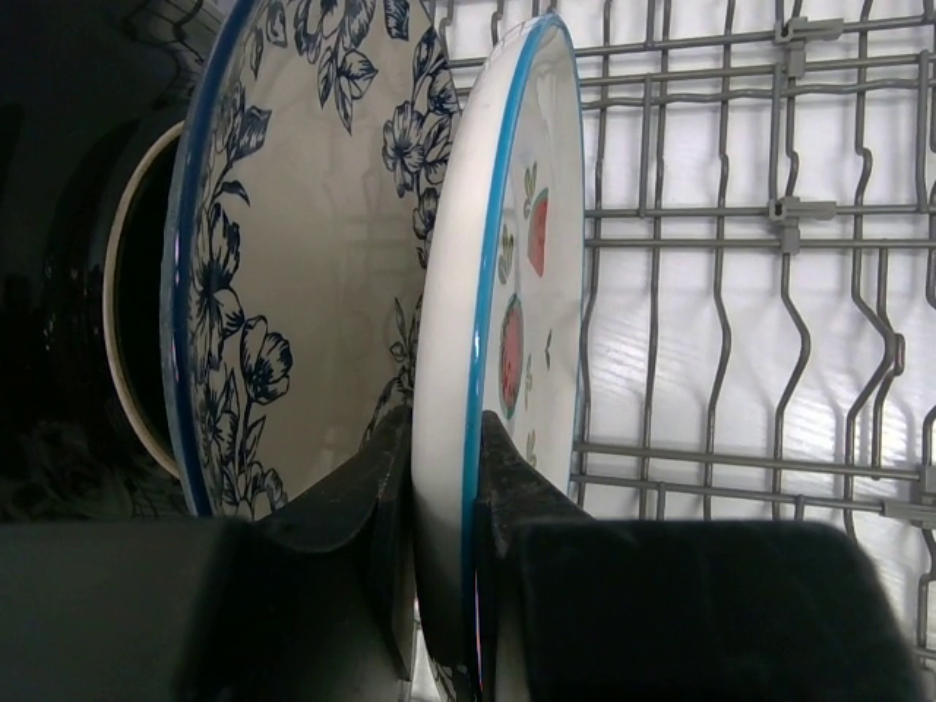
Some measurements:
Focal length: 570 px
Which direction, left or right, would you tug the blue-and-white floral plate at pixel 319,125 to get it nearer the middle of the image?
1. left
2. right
2
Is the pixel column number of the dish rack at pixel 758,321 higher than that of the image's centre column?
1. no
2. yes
2
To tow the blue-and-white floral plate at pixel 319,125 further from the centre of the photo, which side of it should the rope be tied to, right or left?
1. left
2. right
1
